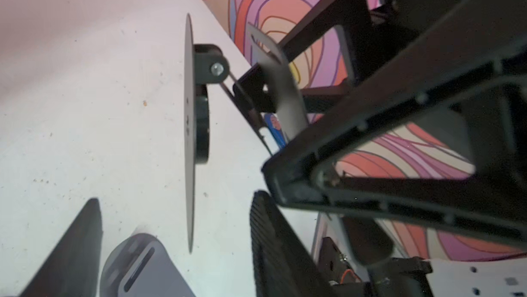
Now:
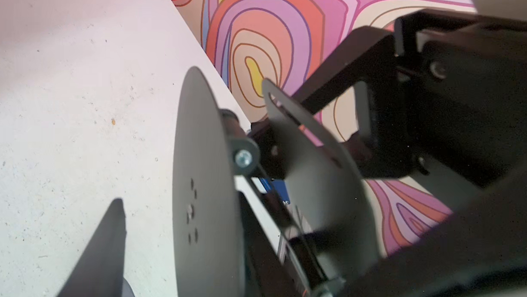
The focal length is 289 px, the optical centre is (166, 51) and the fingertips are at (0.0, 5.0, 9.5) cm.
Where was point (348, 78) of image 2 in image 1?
[325, 22]
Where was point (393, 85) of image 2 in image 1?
[367, 26]
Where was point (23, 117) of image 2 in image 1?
[65, 96]
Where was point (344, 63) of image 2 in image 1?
[321, 9]
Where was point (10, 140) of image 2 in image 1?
[56, 116]
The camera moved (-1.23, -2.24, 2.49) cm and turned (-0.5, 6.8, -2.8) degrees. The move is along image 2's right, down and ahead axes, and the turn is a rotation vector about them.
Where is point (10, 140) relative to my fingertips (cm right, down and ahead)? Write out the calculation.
Same point in image 1: (56, 116)
Lens distortion: small
Corrected for the turn = (56, 116) rotated by (0.5, -6.8, 2.8) degrees = (12, 110)
Disparity in y = 110 - 140 = -30 px
Pixels from centre = 110 - 51 = 59 px
Depth = (focal length * move down - pixels from centre * move ahead) / disparity = (289 * (-2.24) - 59 * 2.49) / (-30) = (-647.36 - 146.91) / (-30) = -794.27 / (-30) = 26.5 cm
Right of the camera ≈ -14.3 cm
Down from the camera ≈ 7.7 cm
Offset = (right, down, depth) - fingertips = (-14.3, 7.7, 26.5) - (0.0, 5.0, 9.5) = (-14.3, 2.7, 17.0) cm
Between the fingers? no
